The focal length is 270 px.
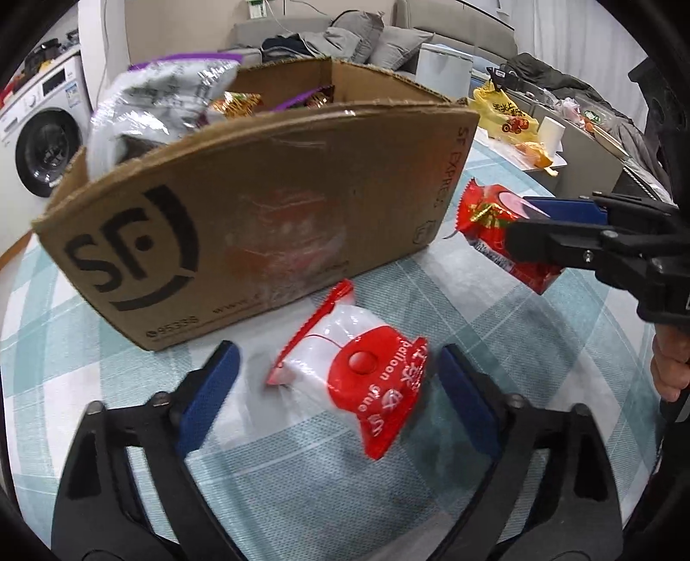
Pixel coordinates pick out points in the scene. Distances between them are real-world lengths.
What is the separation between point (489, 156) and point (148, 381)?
56.6 centimetres

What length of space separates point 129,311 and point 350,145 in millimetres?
154

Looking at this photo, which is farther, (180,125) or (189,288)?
(189,288)

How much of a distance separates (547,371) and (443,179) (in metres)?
0.18

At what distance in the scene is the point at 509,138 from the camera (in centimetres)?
75.4

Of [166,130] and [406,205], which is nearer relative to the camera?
[166,130]

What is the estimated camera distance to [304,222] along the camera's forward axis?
14.0cm

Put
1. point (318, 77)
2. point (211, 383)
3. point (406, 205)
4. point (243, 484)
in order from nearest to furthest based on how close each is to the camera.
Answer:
point (211, 383)
point (243, 484)
point (406, 205)
point (318, 77)

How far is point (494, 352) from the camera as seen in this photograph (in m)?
0.17

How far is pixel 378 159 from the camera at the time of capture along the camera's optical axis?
0.13 metres

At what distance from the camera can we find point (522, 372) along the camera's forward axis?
0.527 ft

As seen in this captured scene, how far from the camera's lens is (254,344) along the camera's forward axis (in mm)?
176

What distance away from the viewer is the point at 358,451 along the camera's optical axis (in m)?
0.13

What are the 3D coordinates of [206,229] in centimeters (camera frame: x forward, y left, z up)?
(11.3, 6.1, 1.9)

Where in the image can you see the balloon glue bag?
(357, 375)

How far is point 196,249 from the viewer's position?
118 millimetres

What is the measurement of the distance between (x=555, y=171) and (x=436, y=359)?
98.7 cm

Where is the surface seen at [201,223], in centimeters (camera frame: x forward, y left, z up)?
(10.9, 6.2, 2.2)
